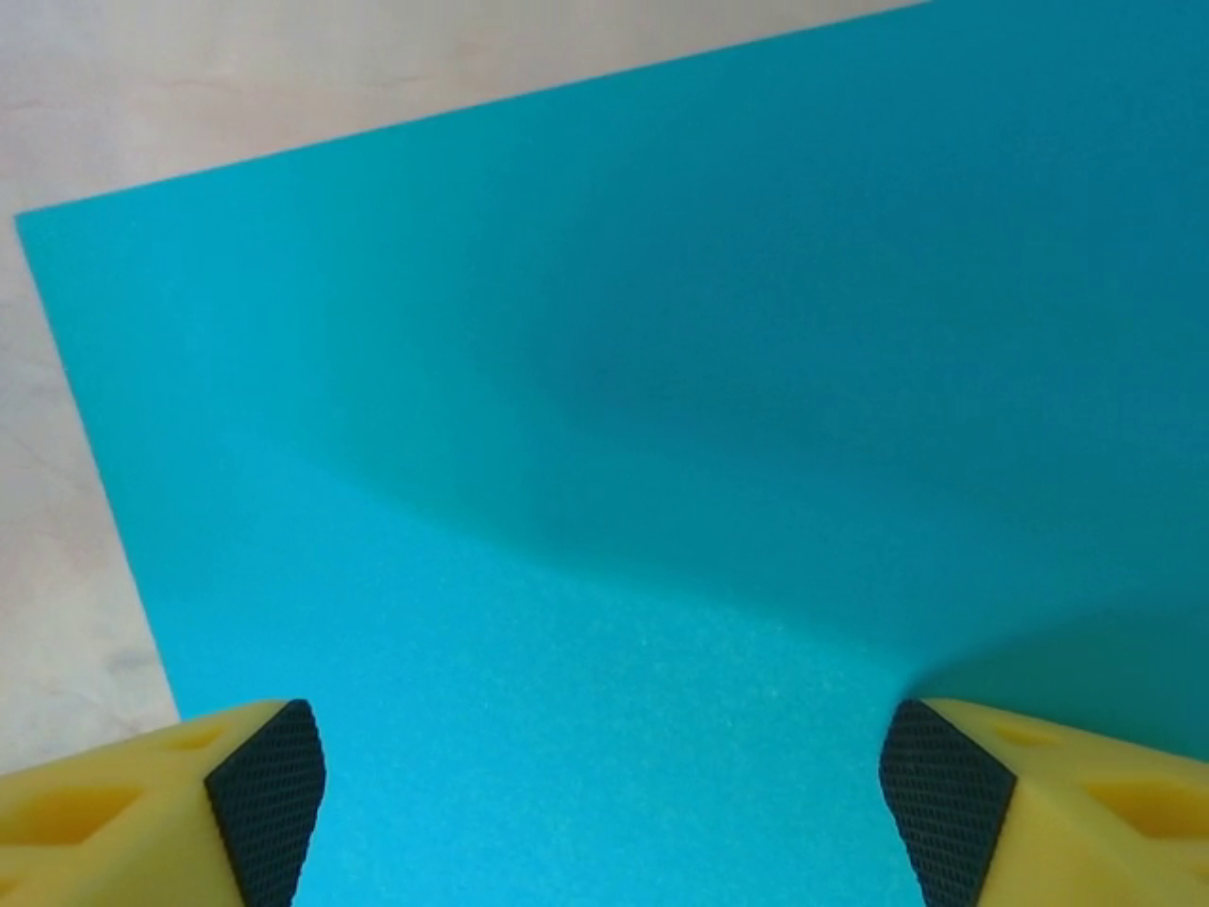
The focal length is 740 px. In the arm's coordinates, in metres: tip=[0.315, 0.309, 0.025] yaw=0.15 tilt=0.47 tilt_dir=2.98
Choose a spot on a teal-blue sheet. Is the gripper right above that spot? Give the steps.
Teal-blue sheet: at (601, 433)
Where the gripper would land: (654, 669)
Error right in the image: about -0.007 m
Error up in the image: about 0.034 m
Image right, in the arm's axes = (cos(yaw), sin(yaw)) = (cos(0.15), sin(0.15)) = (0.989, 0.149)
Image up, in the arm's axes = (-sin(yaw), cos(yaw)) = (-0.149, 0.989)
Move = error right * image right + error up * image up = -0.007 * (0.989, 0.149) + 0.034 * (-0.149, 0.989) = (-0.012, 0.033) m
New position = tip + move = (0.315, 0.309) + (-0.012, 0.033) = (0.303, 0.342) m
Distance to move = sqrt((-0.012)^2 + 0.033^2) = 0.035 m
Lined up (within 0.02 m)? 0.035 >= 0.02, so no
